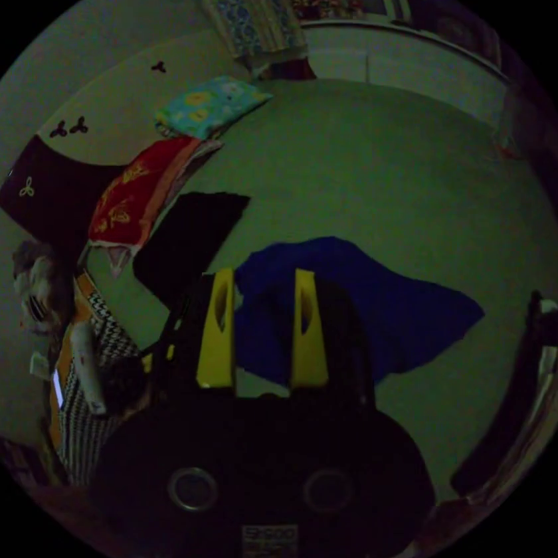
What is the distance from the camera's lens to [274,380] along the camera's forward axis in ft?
0.91

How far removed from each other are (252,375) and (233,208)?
350mm

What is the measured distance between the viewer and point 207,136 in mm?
593

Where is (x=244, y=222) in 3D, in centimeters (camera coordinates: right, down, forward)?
(-7.7, -12.5, 40.1)

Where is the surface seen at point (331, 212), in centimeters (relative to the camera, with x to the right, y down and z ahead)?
(10.7, -13.5, 36.0)

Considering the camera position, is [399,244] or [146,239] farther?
[146,239]

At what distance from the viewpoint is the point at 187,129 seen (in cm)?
57.2

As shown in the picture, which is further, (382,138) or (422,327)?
(382,138)

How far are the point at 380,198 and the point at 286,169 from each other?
0.813 feet

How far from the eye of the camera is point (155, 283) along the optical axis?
39.4cm

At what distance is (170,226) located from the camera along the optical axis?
43.6cm

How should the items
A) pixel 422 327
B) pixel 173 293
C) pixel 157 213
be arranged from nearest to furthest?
pixel 422 327 → pixel 173 293 → pixel 157 213

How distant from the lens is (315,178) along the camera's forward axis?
0.41m

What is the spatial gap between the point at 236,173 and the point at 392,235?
44.7 cm

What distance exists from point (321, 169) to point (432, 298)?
37.4 cm

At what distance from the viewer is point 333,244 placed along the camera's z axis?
1.070 ft

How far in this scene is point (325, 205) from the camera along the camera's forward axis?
370mm

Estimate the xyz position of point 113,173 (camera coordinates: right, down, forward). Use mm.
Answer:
(-712, -459, 531)

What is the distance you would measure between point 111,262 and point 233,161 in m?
0.54

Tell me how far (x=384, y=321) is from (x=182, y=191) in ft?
2.21

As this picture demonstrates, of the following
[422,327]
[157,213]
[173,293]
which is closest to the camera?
[422,327]

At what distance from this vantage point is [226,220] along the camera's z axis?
0.40m

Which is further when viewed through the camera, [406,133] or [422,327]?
[406,133]
